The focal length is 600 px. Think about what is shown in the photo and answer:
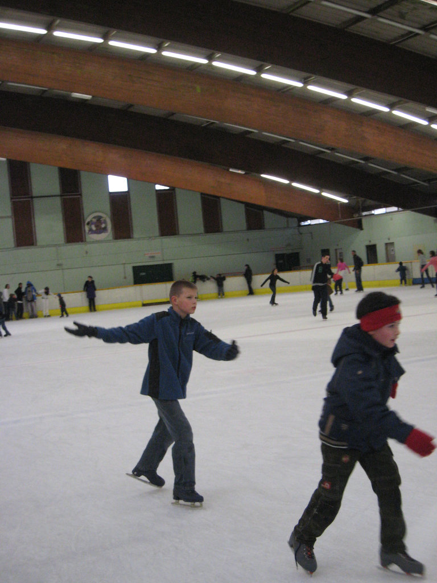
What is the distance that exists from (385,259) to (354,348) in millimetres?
31416

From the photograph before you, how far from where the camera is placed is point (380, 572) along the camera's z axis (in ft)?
7.85

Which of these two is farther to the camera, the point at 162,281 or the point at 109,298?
the point at 162,281

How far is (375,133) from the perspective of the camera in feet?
65.3

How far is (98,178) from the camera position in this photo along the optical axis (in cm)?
3366

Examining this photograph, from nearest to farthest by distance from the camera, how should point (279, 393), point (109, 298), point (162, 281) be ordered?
point (279, 393)
point (109, 298)
point (162, 281)

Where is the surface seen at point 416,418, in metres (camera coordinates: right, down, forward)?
(1.53, 0.98, 4.66)

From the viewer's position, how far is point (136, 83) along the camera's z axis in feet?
54.2

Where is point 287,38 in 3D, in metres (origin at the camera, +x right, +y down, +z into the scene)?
(1.61, -5.92, 14.09)

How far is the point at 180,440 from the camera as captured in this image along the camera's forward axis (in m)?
3.30

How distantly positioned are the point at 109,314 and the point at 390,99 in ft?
42.3

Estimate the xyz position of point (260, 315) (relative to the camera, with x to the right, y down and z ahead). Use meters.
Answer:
(1.17, 0.67, 16.67)

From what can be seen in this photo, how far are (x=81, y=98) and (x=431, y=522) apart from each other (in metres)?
20.4

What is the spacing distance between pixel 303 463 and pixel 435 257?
1658 centimetres

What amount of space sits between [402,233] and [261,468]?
96.0ft

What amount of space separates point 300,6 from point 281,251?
25.0 metres

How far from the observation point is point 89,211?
33594 mm

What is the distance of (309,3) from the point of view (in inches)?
512

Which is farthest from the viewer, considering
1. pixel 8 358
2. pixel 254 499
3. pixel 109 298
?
pixel 109 298

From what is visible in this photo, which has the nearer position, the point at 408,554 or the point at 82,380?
the point at 408,554

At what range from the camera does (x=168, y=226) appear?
3522 cm

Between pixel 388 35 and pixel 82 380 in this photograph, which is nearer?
pixel 82 380

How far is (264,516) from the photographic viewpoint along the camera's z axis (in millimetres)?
3049
